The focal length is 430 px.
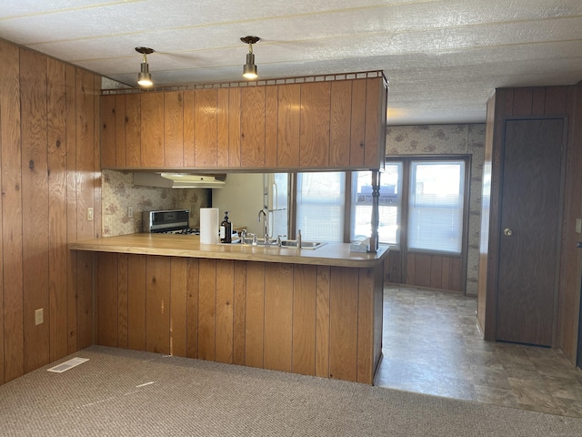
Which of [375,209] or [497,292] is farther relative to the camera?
[497,292]

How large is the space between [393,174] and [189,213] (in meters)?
3.06

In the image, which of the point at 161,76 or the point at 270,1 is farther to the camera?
the point at 161,76

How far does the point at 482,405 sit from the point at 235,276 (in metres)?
1.90

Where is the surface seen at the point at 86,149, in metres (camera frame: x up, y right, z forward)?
(0.58, -1.71, 3.56)

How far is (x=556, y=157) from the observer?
3771mm

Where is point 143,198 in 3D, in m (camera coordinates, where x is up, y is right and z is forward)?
(0.20, -1.46, 4.20)

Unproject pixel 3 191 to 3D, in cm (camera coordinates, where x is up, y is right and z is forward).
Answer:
(18, -192, 283)

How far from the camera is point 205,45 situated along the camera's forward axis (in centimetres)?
291

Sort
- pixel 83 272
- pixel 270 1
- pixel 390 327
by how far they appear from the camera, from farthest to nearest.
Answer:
pixel 390 327, pixel 83 272, pixel 270 1

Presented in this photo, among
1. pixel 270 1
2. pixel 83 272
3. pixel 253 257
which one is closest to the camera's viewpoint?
pixel 270 1

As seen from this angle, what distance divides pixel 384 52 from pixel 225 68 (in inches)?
50.1

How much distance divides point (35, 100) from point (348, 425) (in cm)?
305

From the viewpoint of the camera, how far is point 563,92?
12.3 feet

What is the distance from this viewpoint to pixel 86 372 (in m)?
3.11

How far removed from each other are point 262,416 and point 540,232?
116 inches

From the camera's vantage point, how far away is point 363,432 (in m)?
2.39

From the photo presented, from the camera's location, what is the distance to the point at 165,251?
10.4 ft

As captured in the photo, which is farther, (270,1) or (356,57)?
(356,57)

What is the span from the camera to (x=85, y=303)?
3609mm

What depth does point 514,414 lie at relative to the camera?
262cm

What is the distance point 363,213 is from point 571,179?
3.01m

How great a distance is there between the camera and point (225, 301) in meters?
3.31
